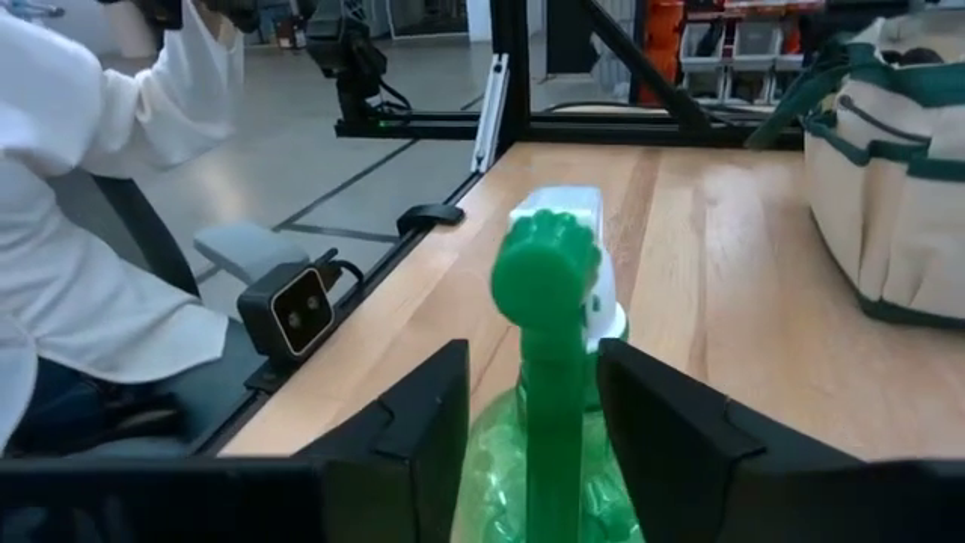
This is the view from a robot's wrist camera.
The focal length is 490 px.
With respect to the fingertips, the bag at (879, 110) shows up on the right side of the frame.
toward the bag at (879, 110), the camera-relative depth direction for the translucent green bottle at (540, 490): farther
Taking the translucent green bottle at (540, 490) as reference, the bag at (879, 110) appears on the right side in the photo.
